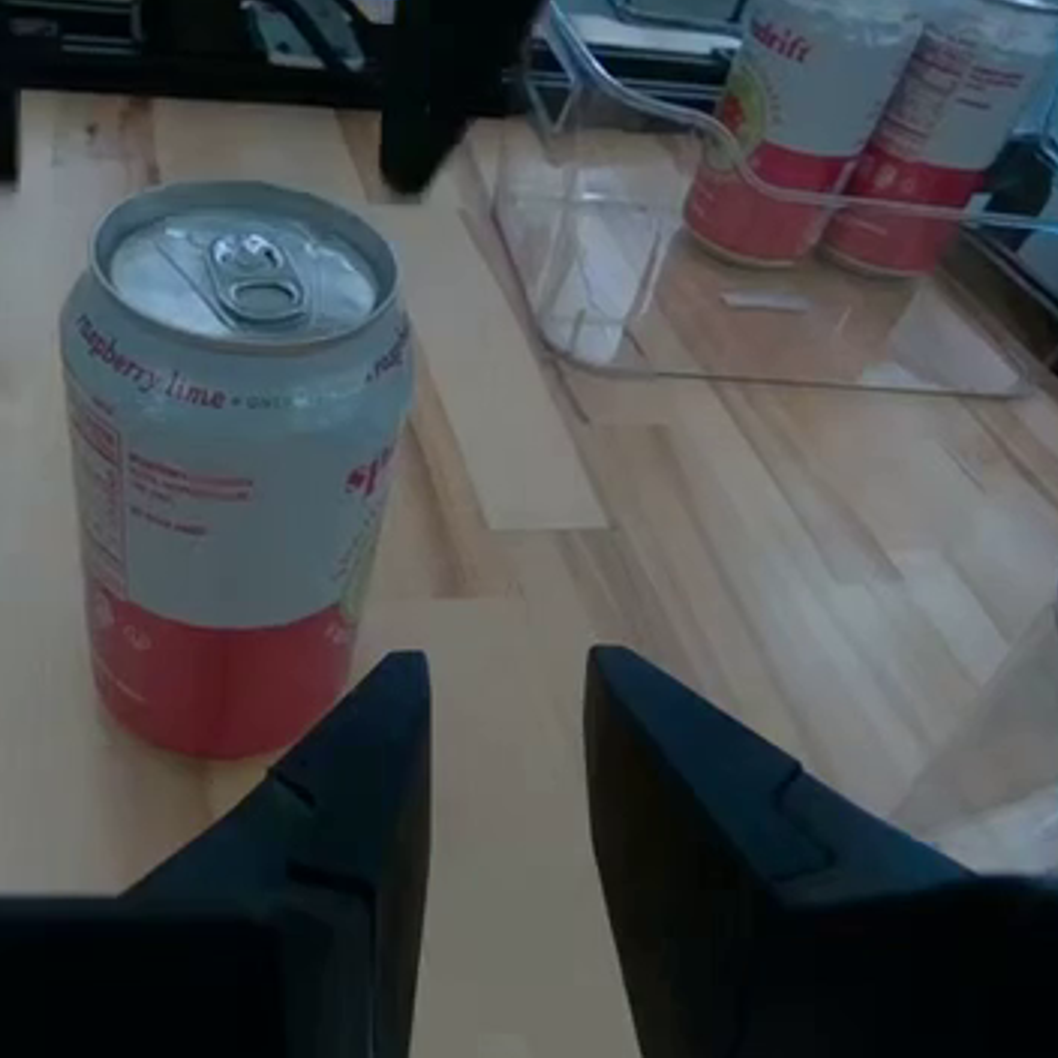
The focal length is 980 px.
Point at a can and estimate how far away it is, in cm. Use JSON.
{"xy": [232, 470], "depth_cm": 16.9}
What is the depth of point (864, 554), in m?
0.333
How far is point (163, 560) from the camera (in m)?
0.188
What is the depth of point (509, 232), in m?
0.449
